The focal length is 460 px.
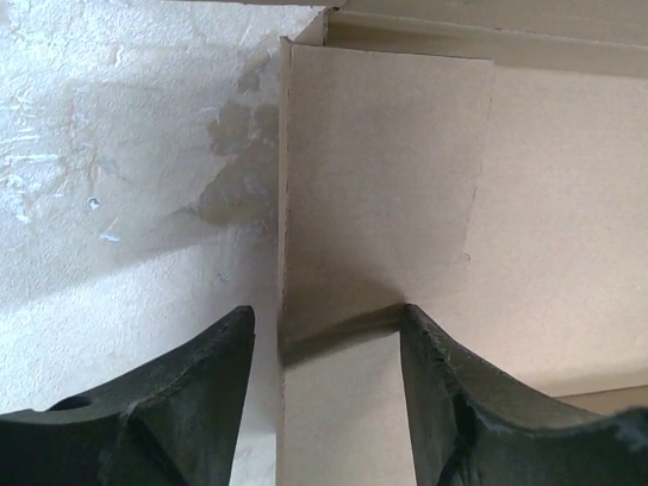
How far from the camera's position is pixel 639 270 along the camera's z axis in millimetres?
240

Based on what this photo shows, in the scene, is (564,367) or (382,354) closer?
(382,354)

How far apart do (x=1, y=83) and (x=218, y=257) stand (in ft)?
0.283

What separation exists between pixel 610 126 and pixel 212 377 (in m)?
0.199

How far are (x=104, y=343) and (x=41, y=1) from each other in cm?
11.4

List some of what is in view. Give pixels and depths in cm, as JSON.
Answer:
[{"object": "tray floor", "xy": [573, 236], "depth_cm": 21.9}]

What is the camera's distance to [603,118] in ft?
0.642

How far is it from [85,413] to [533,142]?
0.618ft

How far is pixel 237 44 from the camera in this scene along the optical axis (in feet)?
0.518

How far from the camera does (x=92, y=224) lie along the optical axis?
0.524 ft

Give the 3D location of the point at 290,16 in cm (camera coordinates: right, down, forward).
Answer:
(-1.2, -7.9, 16.1)

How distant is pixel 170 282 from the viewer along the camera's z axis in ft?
0.587

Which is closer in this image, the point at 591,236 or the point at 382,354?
the point at 382,354

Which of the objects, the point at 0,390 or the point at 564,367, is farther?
the point at 564,367

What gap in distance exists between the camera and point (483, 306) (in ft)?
0.730

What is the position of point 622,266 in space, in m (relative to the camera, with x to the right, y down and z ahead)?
(0.159, 0.012, 0.235)

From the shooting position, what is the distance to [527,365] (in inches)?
9.64

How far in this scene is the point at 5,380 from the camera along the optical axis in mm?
167
